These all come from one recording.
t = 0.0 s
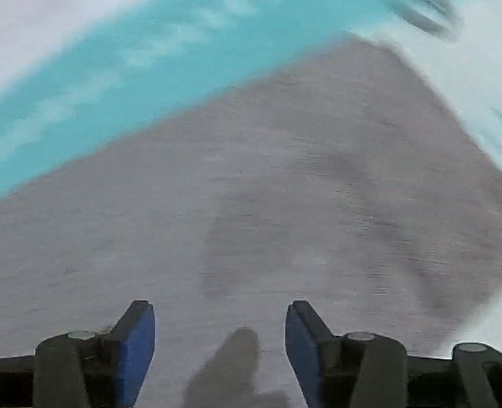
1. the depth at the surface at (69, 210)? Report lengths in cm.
23.0 centimetres or so.
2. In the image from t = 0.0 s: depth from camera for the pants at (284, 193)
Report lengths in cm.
I'd estimate 23.4 centimetres.
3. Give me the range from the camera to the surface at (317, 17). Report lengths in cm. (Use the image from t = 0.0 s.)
Roughly 28.2 centimetres from the viewpoint.
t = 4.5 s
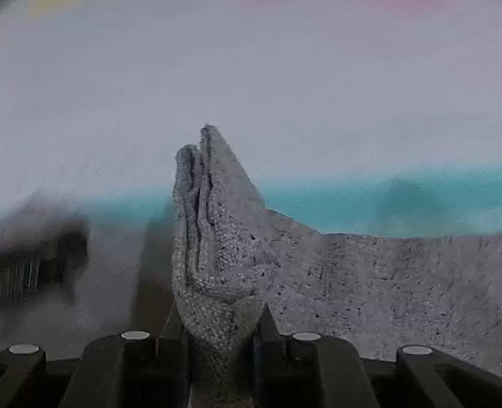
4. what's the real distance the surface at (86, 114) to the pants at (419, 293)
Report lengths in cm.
roughly 30.9 centimetres
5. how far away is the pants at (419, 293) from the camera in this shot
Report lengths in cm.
27.5 centimetres, roughly.
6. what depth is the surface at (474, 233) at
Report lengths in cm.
That's 29.2 centimetres.
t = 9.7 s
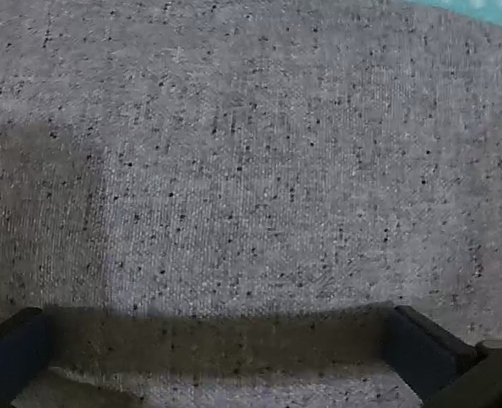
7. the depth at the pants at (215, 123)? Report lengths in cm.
It's about 15.4 centimetres away.
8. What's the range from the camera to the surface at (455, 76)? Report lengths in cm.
I'd say 16.2 centimetres.
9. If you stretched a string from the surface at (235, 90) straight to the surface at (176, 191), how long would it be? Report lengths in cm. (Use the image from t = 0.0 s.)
It's about 6.4 centimetres.
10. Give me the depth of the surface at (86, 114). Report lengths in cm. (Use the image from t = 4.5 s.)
I'd estimate 42.6 centimetres.
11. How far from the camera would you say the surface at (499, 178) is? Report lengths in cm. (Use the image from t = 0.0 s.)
Somewhere near 24.0 centimetres.
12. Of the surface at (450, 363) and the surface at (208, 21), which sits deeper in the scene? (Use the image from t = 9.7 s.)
Farther: the surface at (208, 21)
